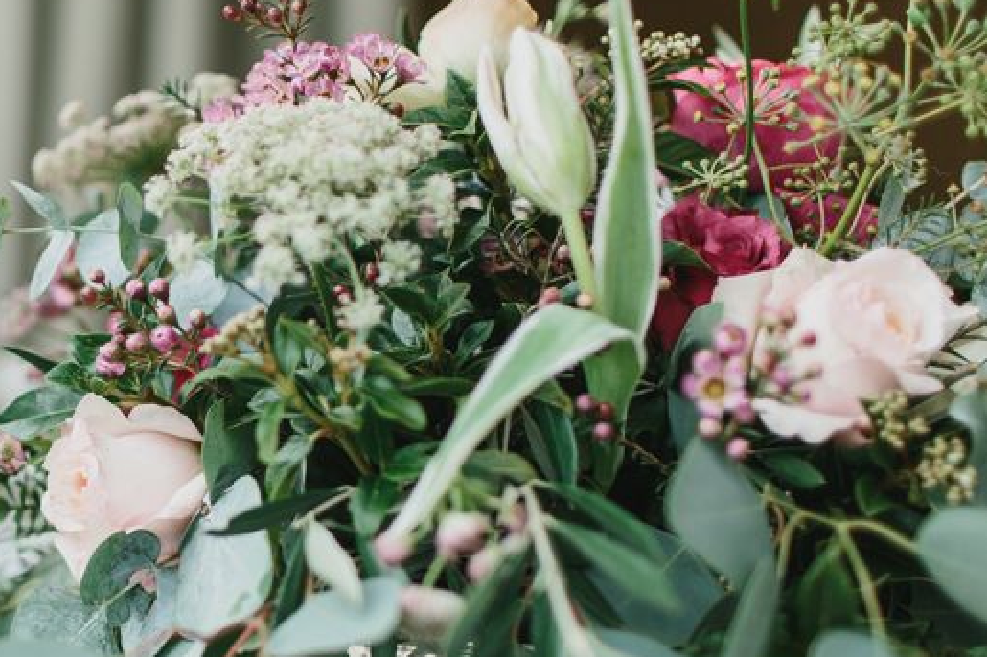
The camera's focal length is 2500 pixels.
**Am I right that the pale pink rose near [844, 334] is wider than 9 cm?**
no

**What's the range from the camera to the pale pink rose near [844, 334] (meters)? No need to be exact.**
about 0.79 m

